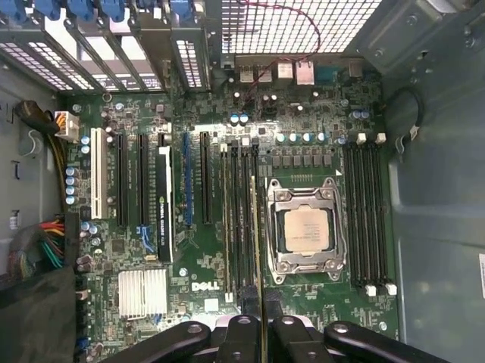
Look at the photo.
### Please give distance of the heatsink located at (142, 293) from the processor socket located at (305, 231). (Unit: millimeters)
around 165 mm

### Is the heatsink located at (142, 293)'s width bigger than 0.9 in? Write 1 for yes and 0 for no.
1

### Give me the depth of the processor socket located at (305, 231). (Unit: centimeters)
around 29.2 cm

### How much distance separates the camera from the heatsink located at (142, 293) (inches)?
around 11.0 in

